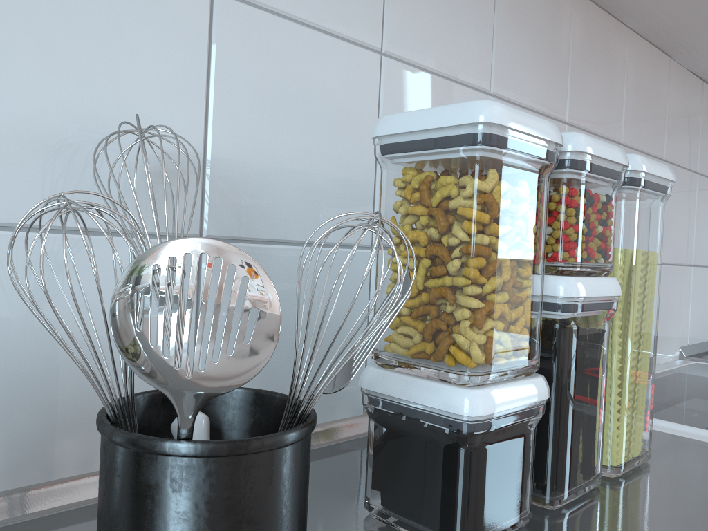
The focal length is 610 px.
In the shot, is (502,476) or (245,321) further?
(502,476)

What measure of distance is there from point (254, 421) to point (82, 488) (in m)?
0.16

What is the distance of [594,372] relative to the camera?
0.45m

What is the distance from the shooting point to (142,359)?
0.21 metres

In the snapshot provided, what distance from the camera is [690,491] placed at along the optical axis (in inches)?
18.6

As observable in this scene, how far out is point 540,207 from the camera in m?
0.39

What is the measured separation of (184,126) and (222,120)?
1.3 inches

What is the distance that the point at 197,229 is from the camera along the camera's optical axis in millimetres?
456

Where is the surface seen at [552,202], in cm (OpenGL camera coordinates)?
(15, 4, -42)

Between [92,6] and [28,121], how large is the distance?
9 centimetres

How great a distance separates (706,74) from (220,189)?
3.70 feet

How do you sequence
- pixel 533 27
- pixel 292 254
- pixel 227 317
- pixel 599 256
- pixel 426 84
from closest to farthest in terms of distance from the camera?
pixel 227 317, pixel 599 256, pixel 292 254, pixel 426 84, pixel 533 27

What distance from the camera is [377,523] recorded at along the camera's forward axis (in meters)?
0.39

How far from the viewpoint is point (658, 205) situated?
0.52m

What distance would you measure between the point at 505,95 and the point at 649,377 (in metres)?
0.37

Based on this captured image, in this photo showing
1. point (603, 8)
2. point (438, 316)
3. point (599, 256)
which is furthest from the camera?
point (603, 8)

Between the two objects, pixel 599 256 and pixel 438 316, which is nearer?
pixel 438 316

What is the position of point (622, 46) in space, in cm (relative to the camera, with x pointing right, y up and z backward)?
(45, 33, -95)

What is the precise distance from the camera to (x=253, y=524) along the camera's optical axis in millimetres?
239

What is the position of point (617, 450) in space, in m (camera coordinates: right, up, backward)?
(0.23, -0.15, -0.49)

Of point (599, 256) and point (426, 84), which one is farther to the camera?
point (426, 84)

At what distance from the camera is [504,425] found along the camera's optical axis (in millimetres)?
361

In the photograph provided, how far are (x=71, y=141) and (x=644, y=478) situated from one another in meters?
0.50
